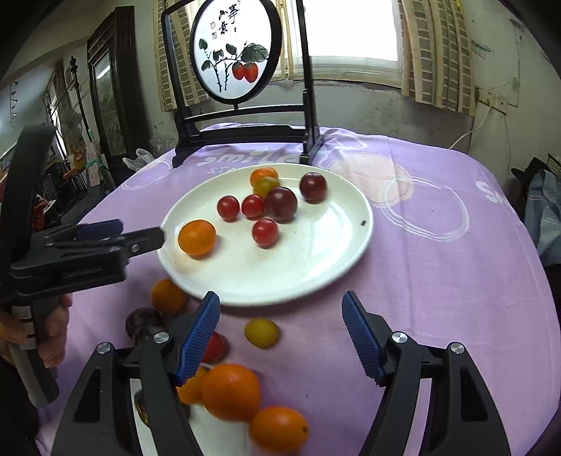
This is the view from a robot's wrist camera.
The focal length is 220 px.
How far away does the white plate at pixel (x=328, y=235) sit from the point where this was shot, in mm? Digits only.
244
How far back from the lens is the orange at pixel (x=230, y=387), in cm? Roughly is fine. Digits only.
11
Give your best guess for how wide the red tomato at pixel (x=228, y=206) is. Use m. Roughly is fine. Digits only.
0.03
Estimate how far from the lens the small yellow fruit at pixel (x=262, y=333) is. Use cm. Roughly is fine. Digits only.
16
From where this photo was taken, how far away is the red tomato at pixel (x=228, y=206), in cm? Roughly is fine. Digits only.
27
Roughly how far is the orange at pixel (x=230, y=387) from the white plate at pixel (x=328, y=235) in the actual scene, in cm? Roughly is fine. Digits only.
19
